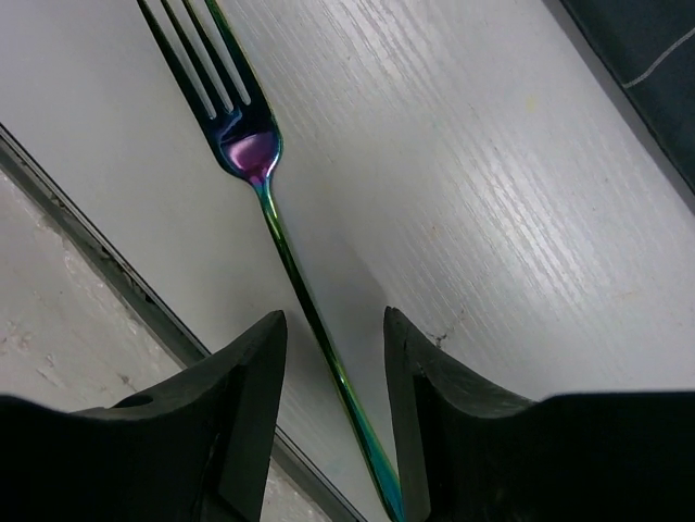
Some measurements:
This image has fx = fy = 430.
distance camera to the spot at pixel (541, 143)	14cm
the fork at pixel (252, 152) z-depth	15cm
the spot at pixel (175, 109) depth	14cm
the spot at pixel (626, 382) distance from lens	17cm
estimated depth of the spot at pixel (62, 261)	16cm
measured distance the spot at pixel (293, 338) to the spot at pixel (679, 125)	15cm
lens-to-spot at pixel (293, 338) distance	17cm
